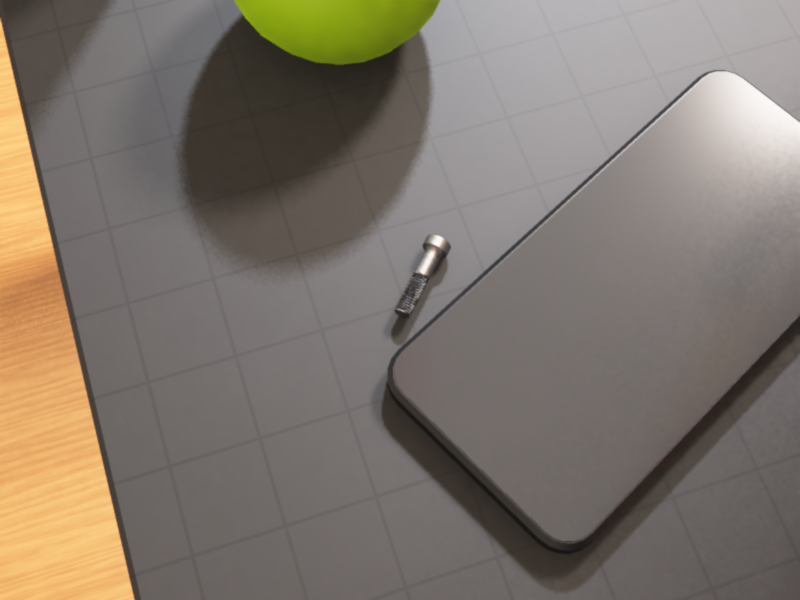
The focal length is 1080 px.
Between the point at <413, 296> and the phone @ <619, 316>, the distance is 0.058 meters.
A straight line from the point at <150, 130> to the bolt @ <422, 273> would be 0.097 meters long.
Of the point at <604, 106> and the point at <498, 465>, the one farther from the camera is the point at <604, 106>.
